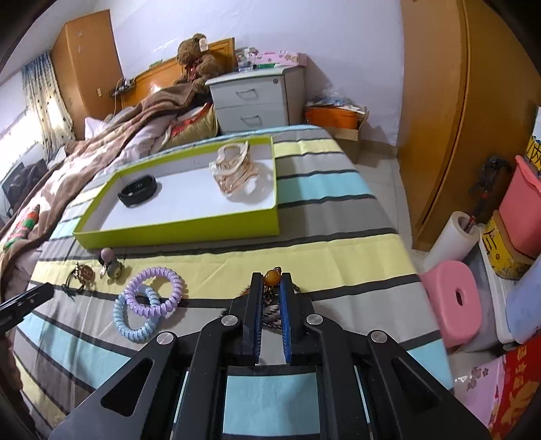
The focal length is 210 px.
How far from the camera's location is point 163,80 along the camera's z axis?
49.29 inches

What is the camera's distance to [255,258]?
0.173 meters

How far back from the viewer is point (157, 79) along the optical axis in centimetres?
125.4

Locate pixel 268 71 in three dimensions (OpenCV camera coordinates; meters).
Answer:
(-0.002, -0.703, 0.745)

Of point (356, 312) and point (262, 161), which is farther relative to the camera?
point (262, 161)

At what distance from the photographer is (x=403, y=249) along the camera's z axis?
0.156 metres

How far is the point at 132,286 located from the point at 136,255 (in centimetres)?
5.6

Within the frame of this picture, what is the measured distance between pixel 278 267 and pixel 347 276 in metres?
0.054

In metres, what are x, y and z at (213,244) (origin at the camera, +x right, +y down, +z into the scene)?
(-0.051, 0.016, 0.189)

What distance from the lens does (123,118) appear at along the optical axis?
3.252 feet

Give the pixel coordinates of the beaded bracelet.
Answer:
(273, 278)

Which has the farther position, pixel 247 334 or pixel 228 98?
pixel 228 98

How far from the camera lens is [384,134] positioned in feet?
3.675

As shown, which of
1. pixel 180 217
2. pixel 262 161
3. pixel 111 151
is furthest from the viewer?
pixel 111 151

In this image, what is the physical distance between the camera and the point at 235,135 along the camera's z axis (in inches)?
14.29

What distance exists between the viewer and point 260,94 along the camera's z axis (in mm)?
814

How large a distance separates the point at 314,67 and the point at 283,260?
4.296 feet

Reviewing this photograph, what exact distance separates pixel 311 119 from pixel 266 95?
12.77 inches
